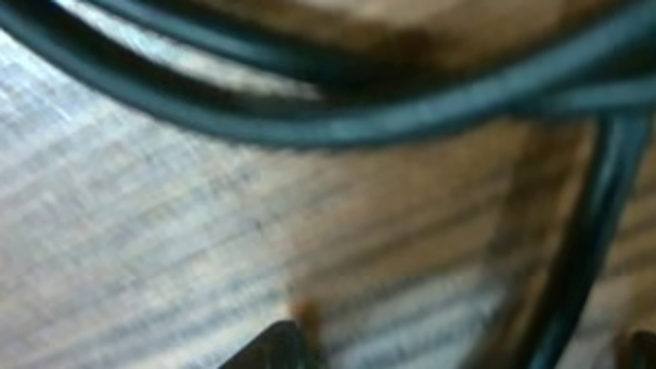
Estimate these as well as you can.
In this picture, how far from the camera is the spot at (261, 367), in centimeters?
Approximately 8.3 centimeters.
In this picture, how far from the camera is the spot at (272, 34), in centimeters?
Approximately 8.8 centimeters.
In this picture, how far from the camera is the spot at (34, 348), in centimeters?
Approximately 11.5 centimeters.
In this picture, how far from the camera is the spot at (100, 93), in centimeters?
Approximately 9.6 centimeters.
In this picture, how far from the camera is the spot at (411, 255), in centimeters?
Approximately 9.8 centimeters.
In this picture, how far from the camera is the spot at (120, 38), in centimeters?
Approximately 9.3 centimeters.
